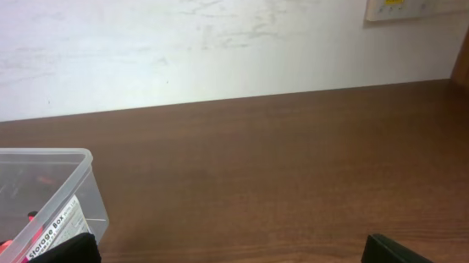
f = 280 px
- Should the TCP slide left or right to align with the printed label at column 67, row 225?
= left
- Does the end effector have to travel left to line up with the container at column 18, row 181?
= Yes.
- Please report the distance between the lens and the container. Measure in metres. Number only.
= 0.327
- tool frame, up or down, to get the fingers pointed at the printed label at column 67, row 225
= down
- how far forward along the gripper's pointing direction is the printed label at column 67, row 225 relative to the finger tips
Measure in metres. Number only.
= 0.122
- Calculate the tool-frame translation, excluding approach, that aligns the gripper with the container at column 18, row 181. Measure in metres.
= 0.256 left; 0.102 down
